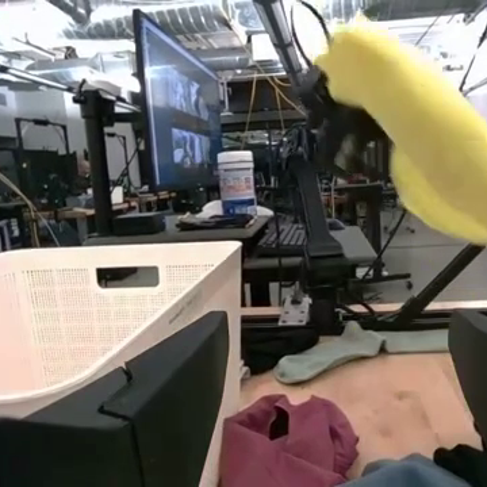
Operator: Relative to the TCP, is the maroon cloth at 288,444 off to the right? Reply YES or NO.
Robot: NO
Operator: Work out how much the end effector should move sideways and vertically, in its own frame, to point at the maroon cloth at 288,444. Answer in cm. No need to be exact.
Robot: left: 2, down: 26
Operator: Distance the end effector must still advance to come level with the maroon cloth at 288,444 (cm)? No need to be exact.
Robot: 23
